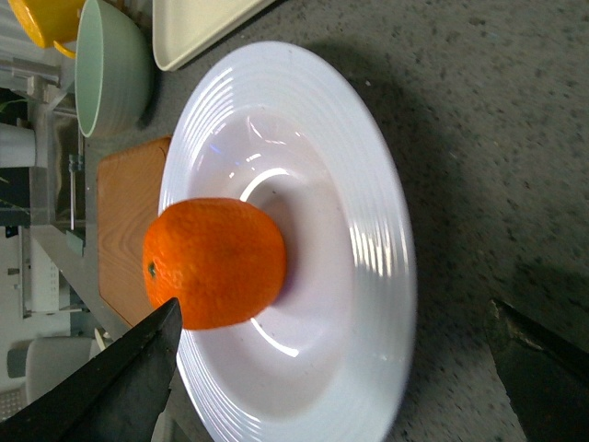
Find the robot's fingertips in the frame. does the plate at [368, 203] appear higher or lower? higher
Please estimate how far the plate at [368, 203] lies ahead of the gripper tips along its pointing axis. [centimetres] about 3.7 centimetres
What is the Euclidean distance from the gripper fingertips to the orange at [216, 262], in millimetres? about 80 millimetres
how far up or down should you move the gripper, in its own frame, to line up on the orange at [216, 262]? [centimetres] down: 2.9 centimetres
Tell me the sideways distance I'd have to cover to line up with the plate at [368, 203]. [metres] right: 0.017 metres
